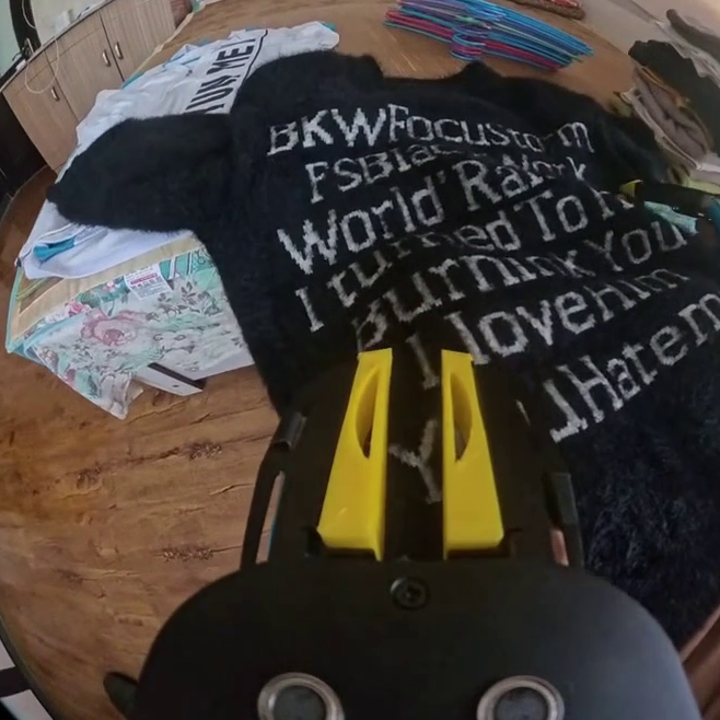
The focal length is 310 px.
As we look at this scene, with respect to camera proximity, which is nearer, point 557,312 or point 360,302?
point 557,312

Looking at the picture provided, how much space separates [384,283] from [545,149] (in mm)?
307

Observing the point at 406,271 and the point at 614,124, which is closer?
the point at 406,271

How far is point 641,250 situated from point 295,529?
33.7 cm

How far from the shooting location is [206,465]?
30.02 inches

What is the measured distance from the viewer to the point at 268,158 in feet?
0.87

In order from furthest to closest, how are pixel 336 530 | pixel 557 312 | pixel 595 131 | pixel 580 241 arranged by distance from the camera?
pixel 595 131, pixel 580 241, pixel 557 312, pixel 336 530

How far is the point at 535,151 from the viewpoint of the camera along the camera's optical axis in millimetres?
291

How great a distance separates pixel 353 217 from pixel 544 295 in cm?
18.8

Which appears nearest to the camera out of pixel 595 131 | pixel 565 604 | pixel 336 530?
pixel 565 604

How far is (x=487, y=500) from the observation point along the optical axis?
6.4cm

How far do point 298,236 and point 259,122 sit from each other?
0.493 ft

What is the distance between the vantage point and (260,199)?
27.1cm

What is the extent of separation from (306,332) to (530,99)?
1.478 feet

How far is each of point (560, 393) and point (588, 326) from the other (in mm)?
63

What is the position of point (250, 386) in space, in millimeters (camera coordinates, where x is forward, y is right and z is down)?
(811, -296, 71)

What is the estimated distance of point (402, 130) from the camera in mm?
291

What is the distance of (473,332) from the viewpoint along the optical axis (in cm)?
18.4

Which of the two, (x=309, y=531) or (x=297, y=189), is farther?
(x=297, y=189)

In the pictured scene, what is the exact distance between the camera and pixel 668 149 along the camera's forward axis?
0.30 m

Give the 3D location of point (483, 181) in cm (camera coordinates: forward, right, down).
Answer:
(24.6, 11.0, -17.1)

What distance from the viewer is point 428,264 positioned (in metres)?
0.22

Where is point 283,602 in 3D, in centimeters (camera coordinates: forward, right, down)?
(4.8, -1.7, 4.5)
